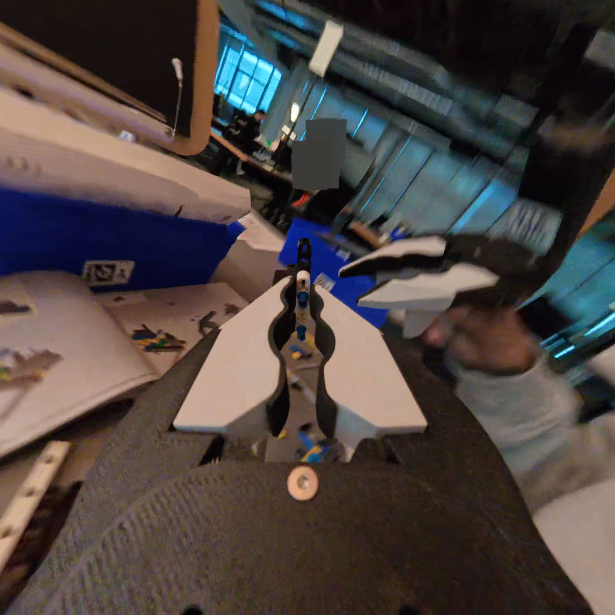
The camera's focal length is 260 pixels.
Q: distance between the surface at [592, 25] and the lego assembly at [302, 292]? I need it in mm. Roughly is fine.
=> 3139
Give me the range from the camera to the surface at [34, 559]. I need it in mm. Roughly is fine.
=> 117
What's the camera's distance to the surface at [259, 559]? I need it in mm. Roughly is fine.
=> 41
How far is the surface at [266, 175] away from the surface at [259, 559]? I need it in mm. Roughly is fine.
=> 2769
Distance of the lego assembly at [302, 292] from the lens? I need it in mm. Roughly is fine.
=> 134
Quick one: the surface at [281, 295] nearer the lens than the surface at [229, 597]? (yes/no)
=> No
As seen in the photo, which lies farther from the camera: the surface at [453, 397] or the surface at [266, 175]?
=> surface at [266, 175]
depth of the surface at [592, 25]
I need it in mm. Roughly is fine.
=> 1739
